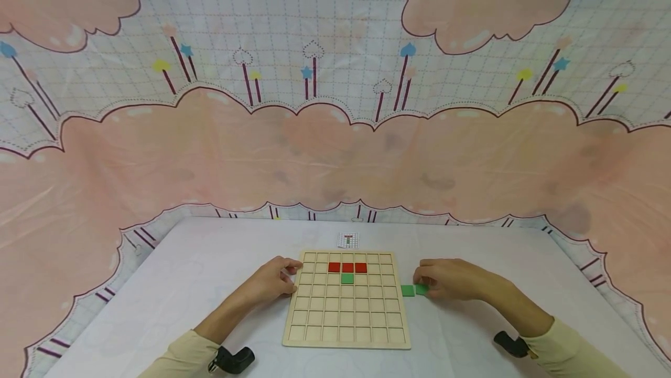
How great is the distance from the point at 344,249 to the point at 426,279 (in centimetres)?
19.6

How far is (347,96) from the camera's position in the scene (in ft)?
1.466

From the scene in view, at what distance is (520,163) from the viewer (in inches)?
21.24

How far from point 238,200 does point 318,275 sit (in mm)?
302

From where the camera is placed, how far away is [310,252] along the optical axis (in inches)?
23.74

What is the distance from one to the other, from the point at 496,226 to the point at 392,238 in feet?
0.933

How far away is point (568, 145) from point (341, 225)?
533 millimetres

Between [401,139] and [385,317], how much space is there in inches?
15.01

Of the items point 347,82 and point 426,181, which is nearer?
point 347,82

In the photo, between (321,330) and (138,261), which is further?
(138,261)

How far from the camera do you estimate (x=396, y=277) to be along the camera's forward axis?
543mm

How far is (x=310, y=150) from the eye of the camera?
537 millimetres

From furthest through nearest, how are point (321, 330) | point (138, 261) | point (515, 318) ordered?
point (138, 261)
point (321, 330)
point (515, 318)

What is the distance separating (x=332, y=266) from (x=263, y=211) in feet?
0.836

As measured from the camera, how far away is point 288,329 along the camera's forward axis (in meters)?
0.457

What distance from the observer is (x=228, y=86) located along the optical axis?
1.444ft

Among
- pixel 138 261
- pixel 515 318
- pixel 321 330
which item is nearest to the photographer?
pixel 515 318

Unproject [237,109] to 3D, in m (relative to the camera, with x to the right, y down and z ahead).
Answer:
(-0.196, -0.165, 0.470)

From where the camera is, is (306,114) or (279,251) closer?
(306,114)

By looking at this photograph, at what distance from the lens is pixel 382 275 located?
0.550 metres

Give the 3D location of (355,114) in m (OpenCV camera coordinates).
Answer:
(0.025, -0.153, 0.467)

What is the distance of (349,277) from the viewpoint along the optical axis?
545mm

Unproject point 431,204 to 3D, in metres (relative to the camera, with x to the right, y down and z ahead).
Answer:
(0.226, 0.043, 0.637)
